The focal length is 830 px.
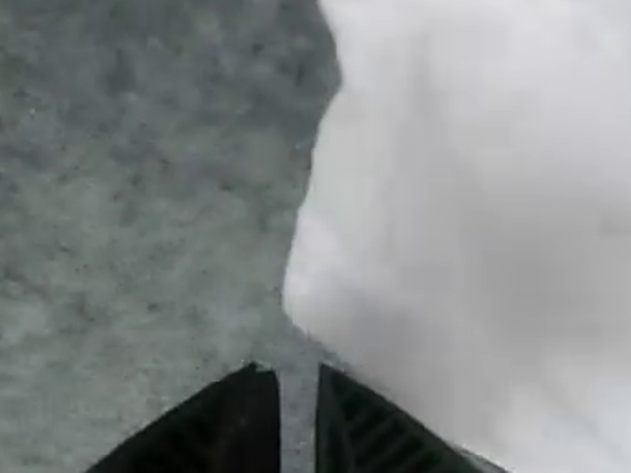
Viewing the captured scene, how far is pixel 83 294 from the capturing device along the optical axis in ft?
0.48

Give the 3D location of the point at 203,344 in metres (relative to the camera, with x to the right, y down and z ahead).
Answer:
(-0.020, 0.020, 0.150)

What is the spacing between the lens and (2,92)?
4.86 inches

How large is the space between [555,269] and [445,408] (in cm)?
3.8

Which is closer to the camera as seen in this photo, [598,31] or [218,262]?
[598,31]

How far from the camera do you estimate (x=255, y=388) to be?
0.13 m

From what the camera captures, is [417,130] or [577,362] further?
[577,362]

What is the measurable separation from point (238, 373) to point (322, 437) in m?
0.02

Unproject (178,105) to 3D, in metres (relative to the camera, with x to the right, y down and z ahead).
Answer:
(-0.020, -0.019, 0.122)

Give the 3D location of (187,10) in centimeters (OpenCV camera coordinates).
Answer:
(-1.7, -3.0, 11.3)

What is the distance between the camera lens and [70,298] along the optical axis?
0.481 ft

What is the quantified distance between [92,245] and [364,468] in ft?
0.20

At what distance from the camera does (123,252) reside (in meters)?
0.14

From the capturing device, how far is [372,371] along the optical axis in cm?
15.0

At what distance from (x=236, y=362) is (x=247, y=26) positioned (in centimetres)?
6.4

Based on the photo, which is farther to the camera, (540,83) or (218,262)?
(218,262)

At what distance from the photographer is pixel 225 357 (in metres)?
0.15

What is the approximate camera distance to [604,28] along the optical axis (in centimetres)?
10.9

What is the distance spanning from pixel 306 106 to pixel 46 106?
1.51 inches

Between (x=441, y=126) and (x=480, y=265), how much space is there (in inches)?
1.02

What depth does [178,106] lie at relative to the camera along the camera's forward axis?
0.12 m
